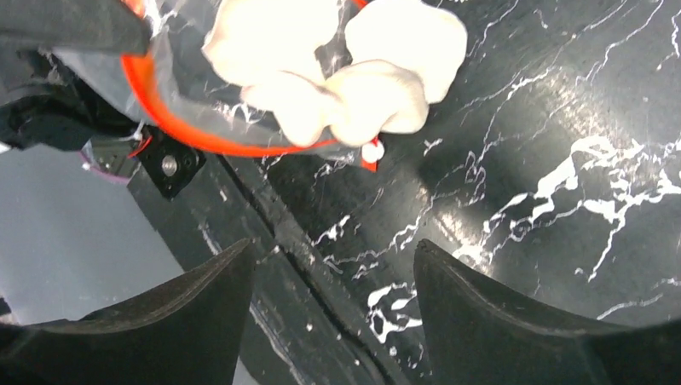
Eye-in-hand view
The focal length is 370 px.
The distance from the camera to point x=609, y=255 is 9 inches.
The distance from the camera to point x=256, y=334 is 14 inches.
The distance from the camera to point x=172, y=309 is 3 inches.
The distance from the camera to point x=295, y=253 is 13 inches.
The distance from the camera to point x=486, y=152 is 10 inches.
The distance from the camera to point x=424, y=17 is 8 inches.
